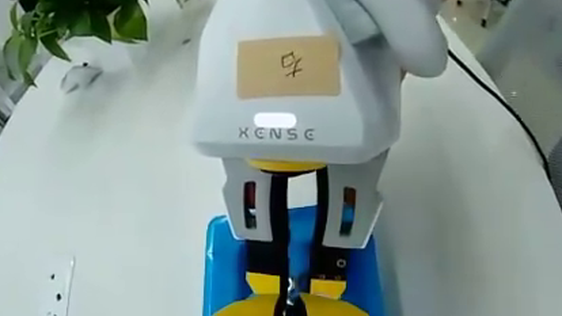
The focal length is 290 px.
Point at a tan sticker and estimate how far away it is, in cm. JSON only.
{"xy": [280, 65], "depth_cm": 6.6}
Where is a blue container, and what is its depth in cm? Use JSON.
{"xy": [226, 286], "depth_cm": 20.7}
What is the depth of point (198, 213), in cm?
28.3
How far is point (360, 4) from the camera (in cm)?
6.4
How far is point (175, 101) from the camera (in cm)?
39.6
